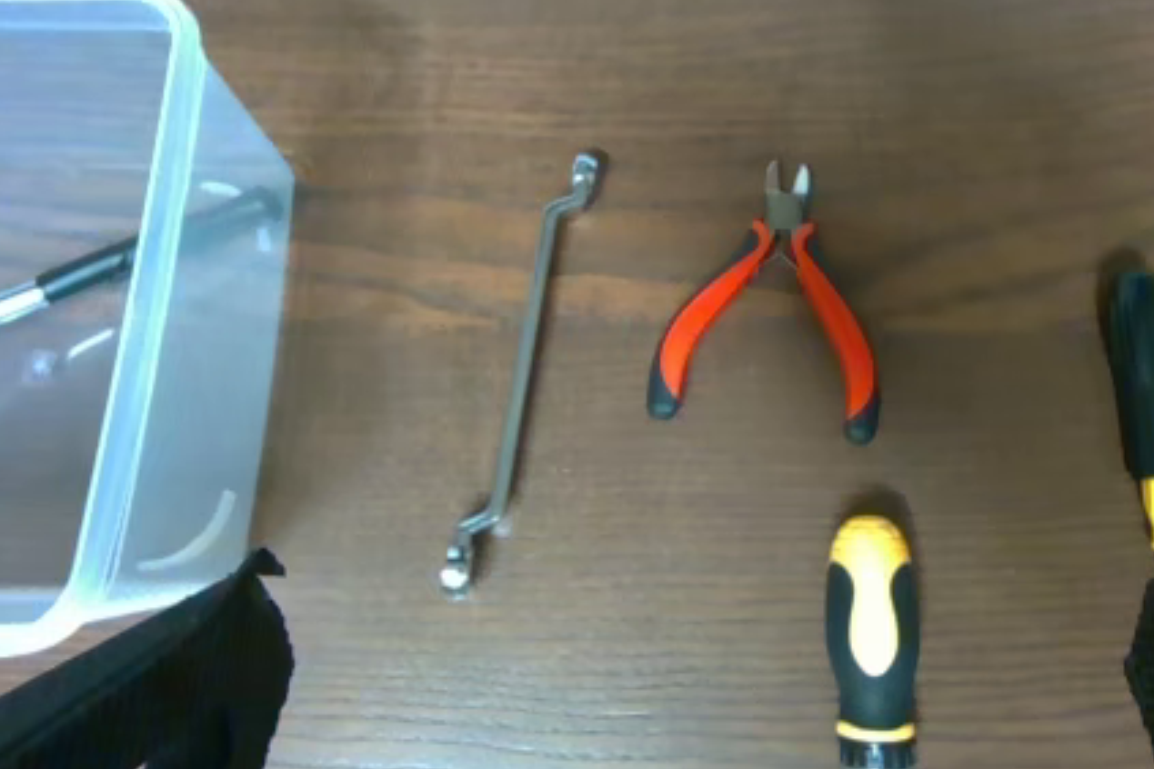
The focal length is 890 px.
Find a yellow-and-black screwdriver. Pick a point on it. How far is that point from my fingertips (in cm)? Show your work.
Where the fingertips would meet: pixel (699, 648), depth ~ 9.5 cm
Yellow-and-black screwdriver: pixel (868, 584), depth ~ 27.5 cm
Ahead = object depth - fingertip depth = 27.5 - 9.5 = 18.0 cm
Right of the fingertips ~ 5.2 cm
Down from the fingertips ~ 4.7 cm
Straight-line distance = sqrt(ahead**2 + right**2 + down**2) = sqrt(18.0**2 + 5.2**2 + 4.7**2) = 19.3 cm
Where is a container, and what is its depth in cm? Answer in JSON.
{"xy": [50, 448], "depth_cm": 31.3}
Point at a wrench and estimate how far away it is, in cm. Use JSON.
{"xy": [585, 167], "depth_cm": 34.0}
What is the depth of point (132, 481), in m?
0.220
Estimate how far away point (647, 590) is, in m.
0.302
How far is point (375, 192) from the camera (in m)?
0.344
